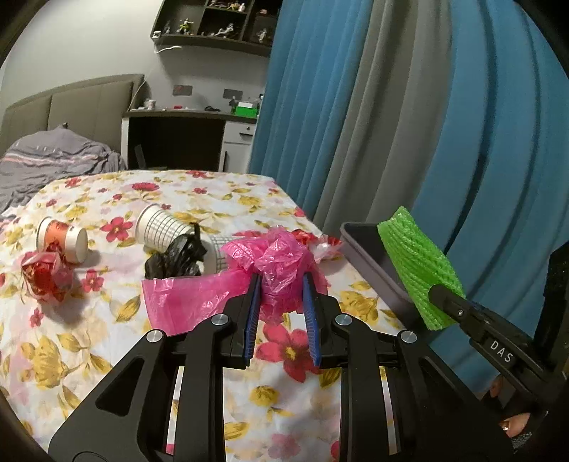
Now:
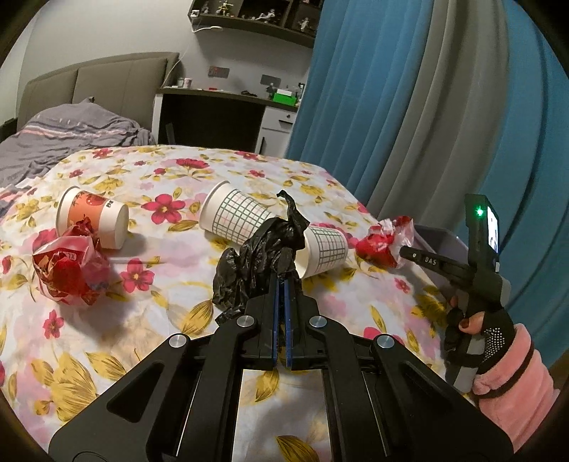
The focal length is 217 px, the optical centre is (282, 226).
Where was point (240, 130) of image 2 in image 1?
[203, 146]
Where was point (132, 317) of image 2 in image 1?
[87, 309]
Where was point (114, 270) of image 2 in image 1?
[77, 278]
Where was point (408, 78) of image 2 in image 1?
[347, 79]
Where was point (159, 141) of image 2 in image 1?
[128, 164]
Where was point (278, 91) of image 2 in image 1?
[239, 104]
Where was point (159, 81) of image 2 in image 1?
[126, 104]
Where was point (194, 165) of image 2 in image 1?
[146, 188]
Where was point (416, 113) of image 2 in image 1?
[353, 113]
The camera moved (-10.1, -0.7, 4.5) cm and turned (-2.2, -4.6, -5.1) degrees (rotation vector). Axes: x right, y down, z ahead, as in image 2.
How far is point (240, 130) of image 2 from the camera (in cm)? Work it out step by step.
Match in image 1: (203, 146)
Lens distortion: too large to triangulate
Depth ≈ 138.3 cm
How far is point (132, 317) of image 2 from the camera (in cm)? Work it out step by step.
Match in image 1: (87, 309)
Lens distortion: too large to triangulate
Depth ≈ 14.7 cm
